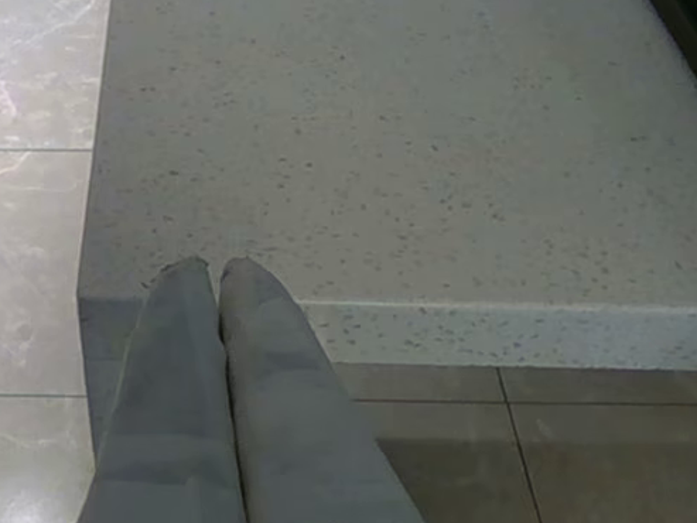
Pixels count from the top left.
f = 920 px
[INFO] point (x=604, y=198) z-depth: 0.5 m
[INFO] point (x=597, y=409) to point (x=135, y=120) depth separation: 1.0 m
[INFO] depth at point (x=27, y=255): 1.5 m
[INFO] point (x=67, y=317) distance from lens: 1.4 m
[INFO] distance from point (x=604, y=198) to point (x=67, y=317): 1.1 m
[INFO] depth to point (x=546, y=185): 0.5 m
